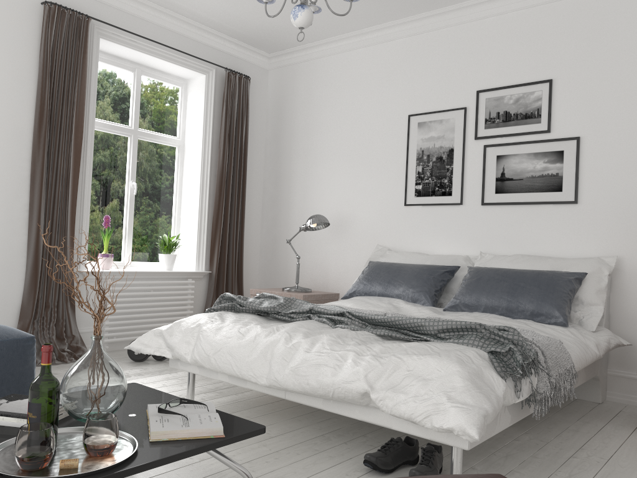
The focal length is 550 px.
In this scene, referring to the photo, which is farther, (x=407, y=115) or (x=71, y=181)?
(x=407, y=115)

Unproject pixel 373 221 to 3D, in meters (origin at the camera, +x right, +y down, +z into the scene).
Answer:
(0.51, -0.16, 5.10)

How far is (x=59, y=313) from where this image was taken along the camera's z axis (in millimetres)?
4257

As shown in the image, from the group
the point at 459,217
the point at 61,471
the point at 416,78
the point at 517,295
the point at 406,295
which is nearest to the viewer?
the point at 61,471

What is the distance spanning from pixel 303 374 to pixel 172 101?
12.9 ft

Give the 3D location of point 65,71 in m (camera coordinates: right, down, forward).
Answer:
(-1.96, -1.29, 4.28)

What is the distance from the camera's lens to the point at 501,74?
173 inches

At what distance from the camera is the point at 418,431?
218 cm

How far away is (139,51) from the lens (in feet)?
16.0

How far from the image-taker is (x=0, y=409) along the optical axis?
5.91 feet

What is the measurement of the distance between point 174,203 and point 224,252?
0.71 metres

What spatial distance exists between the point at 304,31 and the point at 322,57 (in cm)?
38

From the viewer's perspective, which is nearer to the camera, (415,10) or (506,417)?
(506,417)

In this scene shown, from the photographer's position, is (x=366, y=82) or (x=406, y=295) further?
(x=366, y=82)

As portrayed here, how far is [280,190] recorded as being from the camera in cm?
587

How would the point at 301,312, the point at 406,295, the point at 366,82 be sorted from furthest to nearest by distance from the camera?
the point at 366,82 > the point at 406,295 > the point at 301,312

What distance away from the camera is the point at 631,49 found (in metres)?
3.81

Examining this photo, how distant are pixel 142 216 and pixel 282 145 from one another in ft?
5.33

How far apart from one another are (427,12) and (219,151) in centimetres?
231

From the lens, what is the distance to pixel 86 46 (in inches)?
172

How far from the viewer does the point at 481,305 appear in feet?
12.1

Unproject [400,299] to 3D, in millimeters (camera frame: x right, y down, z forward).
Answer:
(609, 448, 4075)

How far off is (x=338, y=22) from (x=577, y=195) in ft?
8.52
